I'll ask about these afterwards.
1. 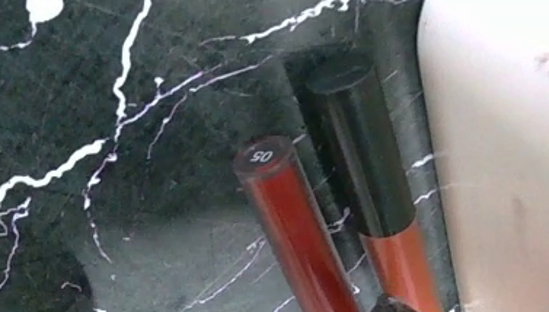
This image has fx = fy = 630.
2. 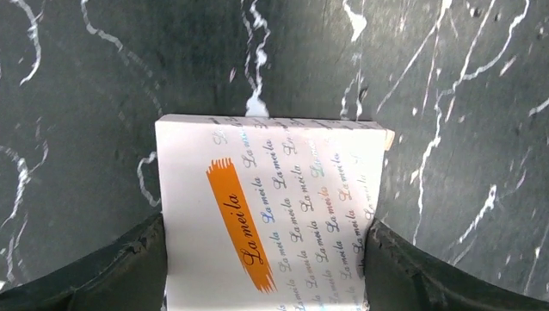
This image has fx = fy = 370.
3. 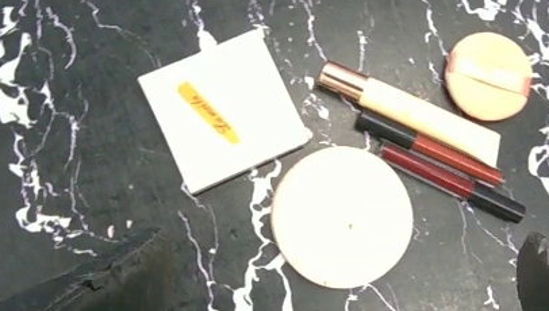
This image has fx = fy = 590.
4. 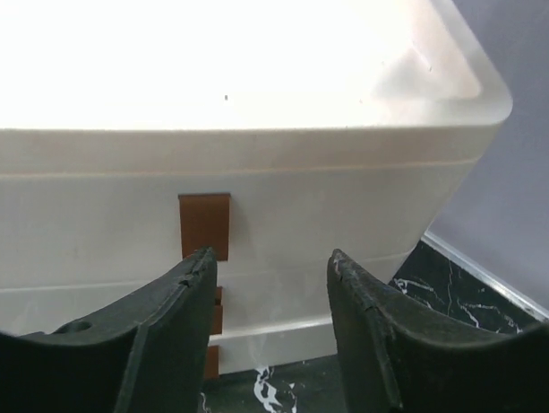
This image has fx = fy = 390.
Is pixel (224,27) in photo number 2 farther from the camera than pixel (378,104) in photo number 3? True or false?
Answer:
False.
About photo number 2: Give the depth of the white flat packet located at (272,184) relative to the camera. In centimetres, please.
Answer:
12.7
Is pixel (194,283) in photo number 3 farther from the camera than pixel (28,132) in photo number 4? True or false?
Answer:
True.
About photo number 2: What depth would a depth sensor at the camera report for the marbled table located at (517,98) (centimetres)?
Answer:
13.9
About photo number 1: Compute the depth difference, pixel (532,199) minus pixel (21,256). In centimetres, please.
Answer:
-2.9
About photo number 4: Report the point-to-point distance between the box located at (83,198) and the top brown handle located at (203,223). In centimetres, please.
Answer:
4.7
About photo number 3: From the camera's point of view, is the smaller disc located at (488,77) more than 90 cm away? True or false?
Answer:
False.
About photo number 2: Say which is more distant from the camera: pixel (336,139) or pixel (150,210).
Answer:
pixel (150,210)
